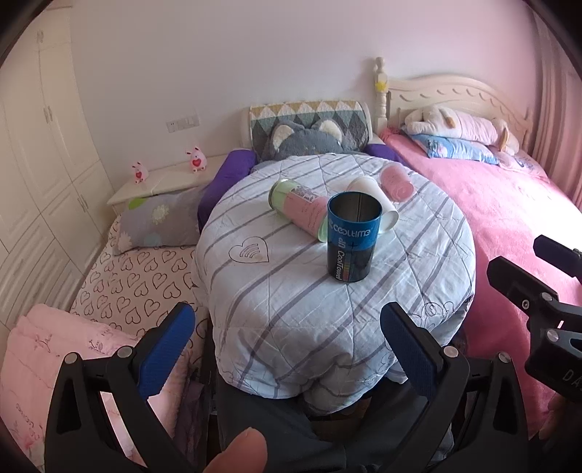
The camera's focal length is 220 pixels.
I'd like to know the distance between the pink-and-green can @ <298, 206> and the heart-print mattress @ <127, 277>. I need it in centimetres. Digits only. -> 104.6
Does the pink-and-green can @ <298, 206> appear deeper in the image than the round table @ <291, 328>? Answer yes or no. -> yes
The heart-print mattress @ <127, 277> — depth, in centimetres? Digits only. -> 93.6
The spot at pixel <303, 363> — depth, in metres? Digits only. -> 0.285
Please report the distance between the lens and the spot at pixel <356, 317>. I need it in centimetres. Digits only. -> 26.0
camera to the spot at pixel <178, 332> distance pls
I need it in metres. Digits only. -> 0.091
